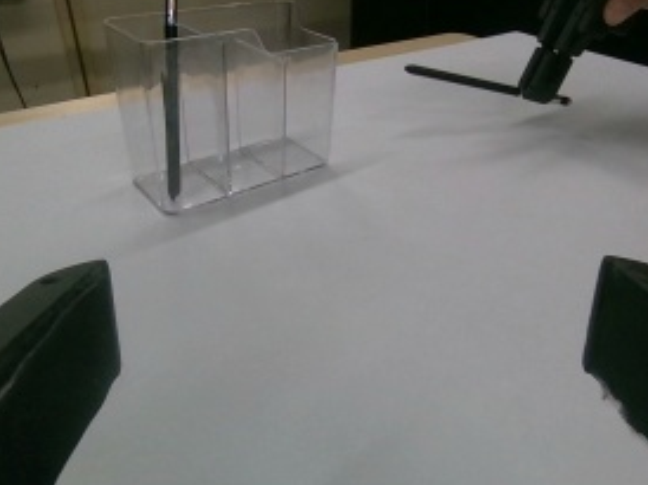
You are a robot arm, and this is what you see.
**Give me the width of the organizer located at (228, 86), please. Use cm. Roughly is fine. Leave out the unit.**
13

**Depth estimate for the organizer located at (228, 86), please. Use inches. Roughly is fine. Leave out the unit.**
11

